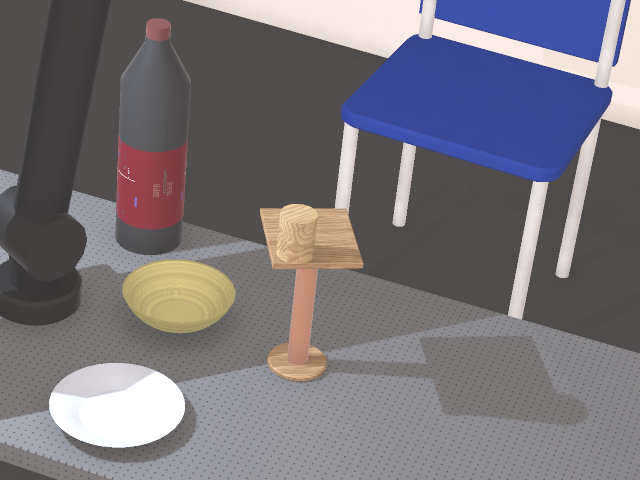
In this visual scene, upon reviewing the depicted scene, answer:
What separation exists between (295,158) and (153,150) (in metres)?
1.845

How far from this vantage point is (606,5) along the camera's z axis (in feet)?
10.896

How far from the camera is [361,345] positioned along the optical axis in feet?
6.852

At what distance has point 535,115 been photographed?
10.722 feet

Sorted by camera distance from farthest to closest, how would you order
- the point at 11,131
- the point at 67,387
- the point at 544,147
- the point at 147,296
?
the point at 11,131, the point at 544,147, the point at 147,296, the point at 67,387

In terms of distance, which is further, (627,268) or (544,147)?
(627,268)

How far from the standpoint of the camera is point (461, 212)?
3.830m

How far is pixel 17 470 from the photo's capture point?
2.961 meters

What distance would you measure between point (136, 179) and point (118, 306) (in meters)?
0.166

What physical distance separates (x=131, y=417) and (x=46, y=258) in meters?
0.229

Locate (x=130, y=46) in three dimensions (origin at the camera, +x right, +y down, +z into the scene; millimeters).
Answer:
(-487, -497, 4368)

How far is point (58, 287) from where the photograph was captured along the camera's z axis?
6.793 feet

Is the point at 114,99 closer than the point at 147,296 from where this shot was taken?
No

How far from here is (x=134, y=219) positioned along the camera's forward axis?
2.186m

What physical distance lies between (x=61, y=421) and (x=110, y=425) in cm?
5.6

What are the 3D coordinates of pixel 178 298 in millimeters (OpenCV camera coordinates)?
(-177, 73, 2128)

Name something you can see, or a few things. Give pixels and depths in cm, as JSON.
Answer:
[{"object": "bottle", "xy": [152, 146], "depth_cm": 212.4}, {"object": "bowl", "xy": [178, 295], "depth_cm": 213.2}]

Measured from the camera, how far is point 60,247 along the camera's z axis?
2.021 m
